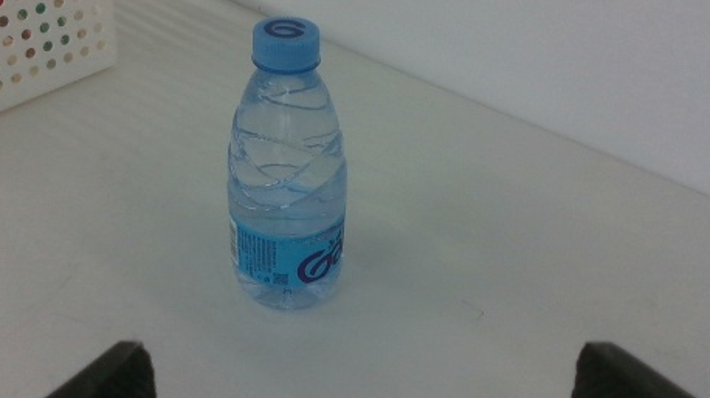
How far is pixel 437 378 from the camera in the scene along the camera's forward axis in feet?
1.238

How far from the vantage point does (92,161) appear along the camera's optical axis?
0.505 metres

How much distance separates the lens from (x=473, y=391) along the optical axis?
0.372 metres

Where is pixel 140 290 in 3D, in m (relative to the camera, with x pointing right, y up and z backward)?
(-0.128, -0.055, -0.415)

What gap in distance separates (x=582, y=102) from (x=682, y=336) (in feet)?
0.678

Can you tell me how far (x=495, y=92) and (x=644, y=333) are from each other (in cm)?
25.3

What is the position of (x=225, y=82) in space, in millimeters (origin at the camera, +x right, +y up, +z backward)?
(-112, 100, -602)

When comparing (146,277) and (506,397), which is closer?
(506,397)

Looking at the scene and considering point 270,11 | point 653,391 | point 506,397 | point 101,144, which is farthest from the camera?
point 270,11

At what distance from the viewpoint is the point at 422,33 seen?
24.05 inches

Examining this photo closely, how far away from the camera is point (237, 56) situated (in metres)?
0.640

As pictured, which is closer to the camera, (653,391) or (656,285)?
(653,391)

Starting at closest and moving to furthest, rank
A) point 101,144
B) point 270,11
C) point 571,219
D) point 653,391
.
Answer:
point 653,391, point 571,219, point 101,144, point 270,11

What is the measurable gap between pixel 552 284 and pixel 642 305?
52mm

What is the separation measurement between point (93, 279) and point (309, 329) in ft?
0.444

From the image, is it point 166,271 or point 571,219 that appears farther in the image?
point 571,219

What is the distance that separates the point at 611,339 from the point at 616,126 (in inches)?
7.81

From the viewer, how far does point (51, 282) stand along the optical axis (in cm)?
41.4

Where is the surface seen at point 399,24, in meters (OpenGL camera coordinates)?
(0.039, 0.154, -0.621)

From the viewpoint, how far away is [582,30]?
52.2 centimetres

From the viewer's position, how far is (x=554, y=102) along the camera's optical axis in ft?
1.852

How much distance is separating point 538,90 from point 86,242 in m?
0.360

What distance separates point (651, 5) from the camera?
485 millimetres
